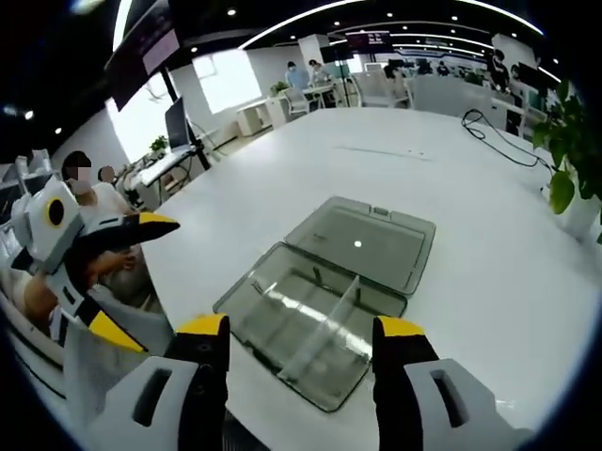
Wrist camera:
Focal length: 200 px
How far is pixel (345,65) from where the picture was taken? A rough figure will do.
Approx. 8 feet.
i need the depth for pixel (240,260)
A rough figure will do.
Approx. 1 foot.
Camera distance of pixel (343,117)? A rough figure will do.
Approx. 3 feet.
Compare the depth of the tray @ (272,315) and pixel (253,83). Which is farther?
Pixel (253,83).
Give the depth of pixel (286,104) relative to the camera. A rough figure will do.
Approx. 10 feet.
